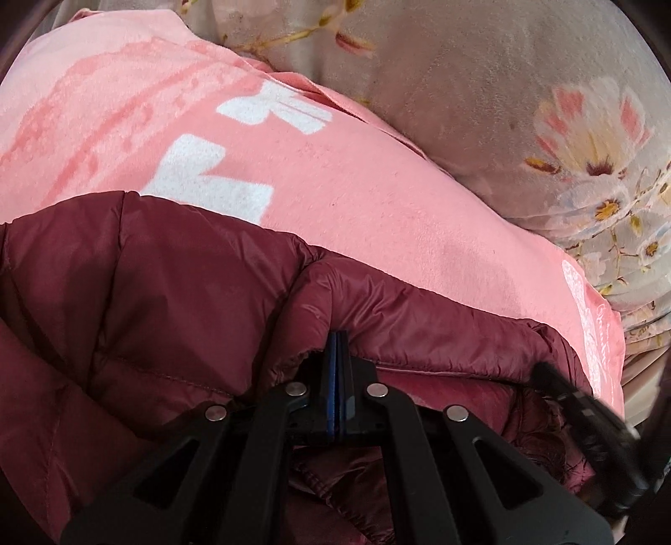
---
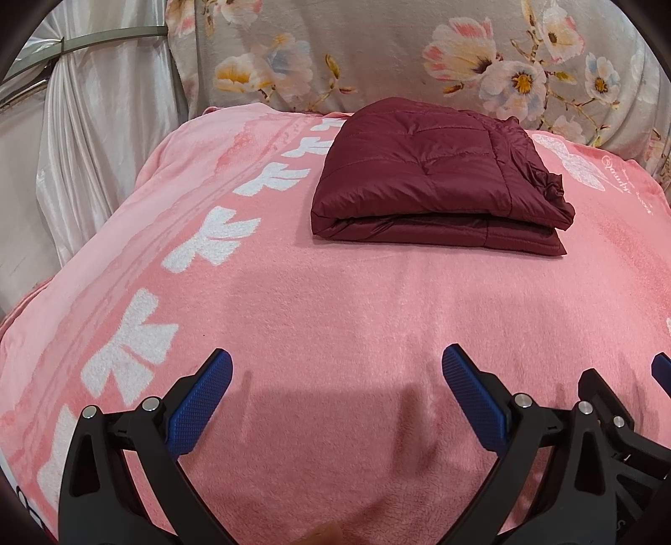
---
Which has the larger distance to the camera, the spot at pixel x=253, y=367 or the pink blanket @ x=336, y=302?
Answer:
I'd go with the pink blanket @ x=336, y=302.
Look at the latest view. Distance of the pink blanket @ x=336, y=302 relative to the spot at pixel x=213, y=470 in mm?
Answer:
Close to 133 mm.
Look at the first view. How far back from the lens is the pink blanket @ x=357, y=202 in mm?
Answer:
It's about 178 mm away.
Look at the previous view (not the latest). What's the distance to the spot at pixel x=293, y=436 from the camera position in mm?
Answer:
Estimated at 64 mm.
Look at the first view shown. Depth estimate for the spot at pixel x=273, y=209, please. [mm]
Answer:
The spot at pixel x=273, y=209 sits about 147 mm away.
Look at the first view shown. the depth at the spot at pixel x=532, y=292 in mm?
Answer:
224 mm from the camera.
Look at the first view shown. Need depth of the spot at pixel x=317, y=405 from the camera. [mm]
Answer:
Close to 74 mm.
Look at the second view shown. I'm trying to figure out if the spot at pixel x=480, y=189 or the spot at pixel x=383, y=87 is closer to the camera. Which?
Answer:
The spot at pixel x=480, y=189 is closer to the camera.
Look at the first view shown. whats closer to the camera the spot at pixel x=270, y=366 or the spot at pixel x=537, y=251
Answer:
The spot at pixel x=270, y=366, I think.
